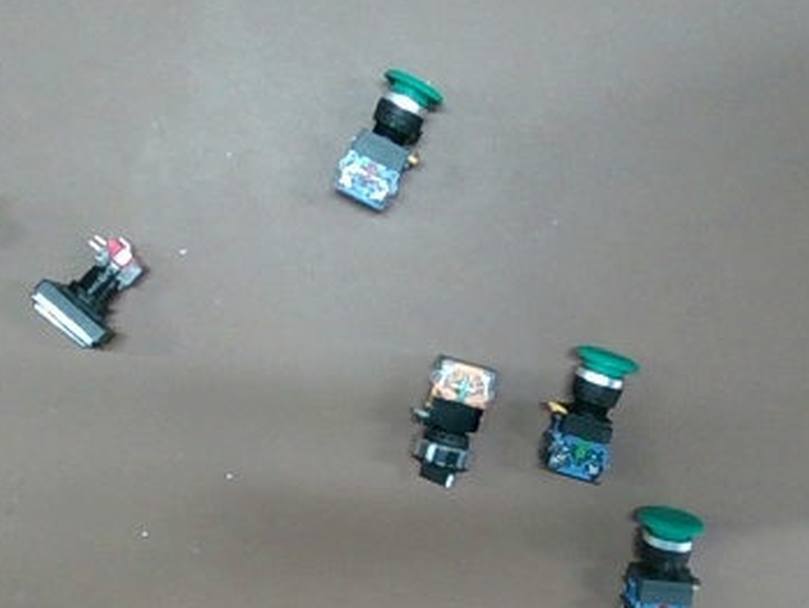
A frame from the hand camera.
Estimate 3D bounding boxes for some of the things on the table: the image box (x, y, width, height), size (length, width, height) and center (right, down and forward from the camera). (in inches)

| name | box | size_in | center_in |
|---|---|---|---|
| small bottle with green cap | [335, 69, 109, 141] | [3.0, 1.5, 1.1] | [-0.4, -3.7, 20.9] |
| small bottle with green cap | [541, 344, 97, 139] | [3.1, 1.6, 1.0] | [4.2, 2.6, 21.5] |
| small black toy figure | [32, 236, 111, 113] | [2.5, 2.0, 1.1] | [-7.2, -0.3, 20.7] |
| small black toy figure | [411, 356, 86, 132] | [3.0, 1.5, 0.8] | [1.0, 2.8, 21.4] |

